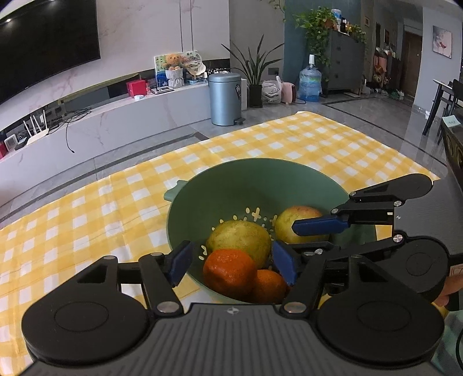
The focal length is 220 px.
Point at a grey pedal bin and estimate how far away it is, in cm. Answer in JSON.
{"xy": [225, 98], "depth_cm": 148.1}
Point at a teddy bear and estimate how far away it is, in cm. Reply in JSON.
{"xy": [173, 62], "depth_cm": 147.2}
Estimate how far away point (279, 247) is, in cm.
12.4
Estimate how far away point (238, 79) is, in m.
1.435
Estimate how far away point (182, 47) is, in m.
1.491
